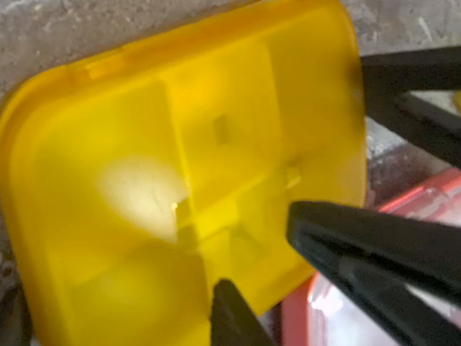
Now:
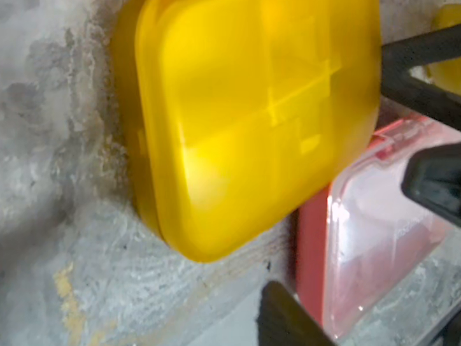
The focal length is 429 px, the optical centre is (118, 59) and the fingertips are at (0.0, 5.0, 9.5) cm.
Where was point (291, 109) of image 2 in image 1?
[228, 214]
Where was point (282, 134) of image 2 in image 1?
[217, 245]
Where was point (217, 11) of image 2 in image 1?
[101, 112]
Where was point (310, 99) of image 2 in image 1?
[257, 198]
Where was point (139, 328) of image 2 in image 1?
out of view
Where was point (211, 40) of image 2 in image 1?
[93, 149]
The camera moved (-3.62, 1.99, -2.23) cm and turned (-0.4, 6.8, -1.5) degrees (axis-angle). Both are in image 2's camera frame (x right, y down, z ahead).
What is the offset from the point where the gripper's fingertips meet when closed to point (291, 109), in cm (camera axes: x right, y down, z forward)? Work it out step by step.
Match in image 1: (228, 214)
Lens distortion: small
With the camera's turn undone = (228, 214) rotated by (0.4, -6.8, 1.5) degrees = (171, 209)
Shift in x = 171 - 291 = -120 px
Pixels from centre = 171 - 118 = 53 px
Depth = (focal length * move right - pixels from centre * move ahead) / shift = (429 * (-3.62) - 53 * (-2.23)) / (-120) = (-1552.98 - (-118.19)) / (-120) = -1434.79 / (-120) = 12.0 cm
Right of the camera = (x - centre x) * depth / focal length = (291 - 118) * 12.0 / 429 = 4.8 cm
Down from the camera = (y - centre y) * depth / focal length = (109 - 59) * 12.0 / 429 = 1.4 cm
Offset = (right, down, depth) - fingertips = (4.8, 1.4, 12.0) - (0.0, 5.0, 9.5) = (4.8, -3.6, 2.5) cm
Between the fingers? no
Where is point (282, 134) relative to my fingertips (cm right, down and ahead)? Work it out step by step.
Match in image 1: (217, 245)
Lens distortion: small
With the camera's turn undone = (217, 245) rotated by (0.4, -6.8, 1.5) degrees = (160, 240)
Shift in x = 160 - 282 = -122 px
Pixels from centre = 160 - 118 = 42 px
Depth = (focal length * move right - pixels from centre * move ahead) / shift = (429 * (-3.62) - 42 * (-2.23)) / (-122) = (-1552.98 - (-93.66)) / (-122) = -1459.32 / (-122) = 12.0 cm
Right of the camera = (x - centre x) * depth / focal length = (282 - 118) * 12.0 / 429 = 4.6 cm
Down from the camera = (y - centre y) * depth / focal length = (134 - 59) * 12.0 / 429 = 2.1 cm
Offset = (right, down, depth) - fingertips = (4.6, 2.1, 12.0) - (0.0, 5.0, 9.5) = (4.6, -2.9, 2.5) cm
Between the fingers? no
